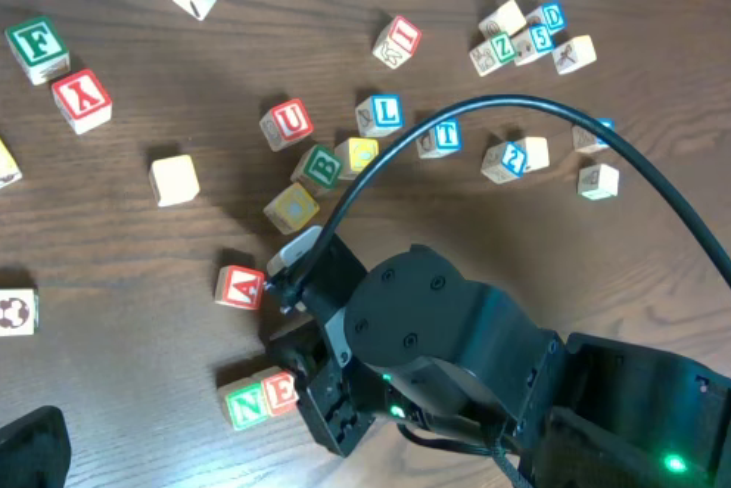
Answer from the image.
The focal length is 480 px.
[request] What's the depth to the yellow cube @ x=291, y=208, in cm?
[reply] 39.7 cm
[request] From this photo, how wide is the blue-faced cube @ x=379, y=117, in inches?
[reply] 1.6 in
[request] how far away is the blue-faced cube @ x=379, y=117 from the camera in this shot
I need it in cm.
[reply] 43.6 cm
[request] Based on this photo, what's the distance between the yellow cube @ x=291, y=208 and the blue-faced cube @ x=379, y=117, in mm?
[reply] 125 mm
